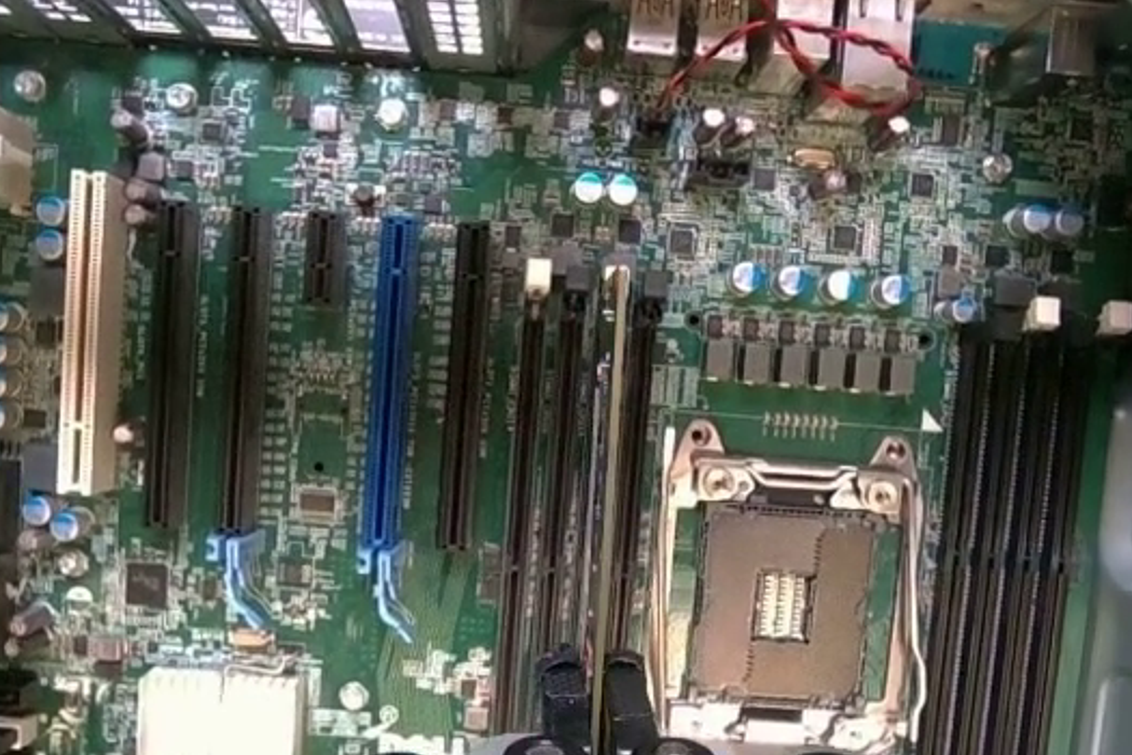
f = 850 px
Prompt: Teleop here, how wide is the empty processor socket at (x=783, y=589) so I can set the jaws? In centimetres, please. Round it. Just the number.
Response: 5

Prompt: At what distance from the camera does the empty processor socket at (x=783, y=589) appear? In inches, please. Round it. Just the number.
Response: 10

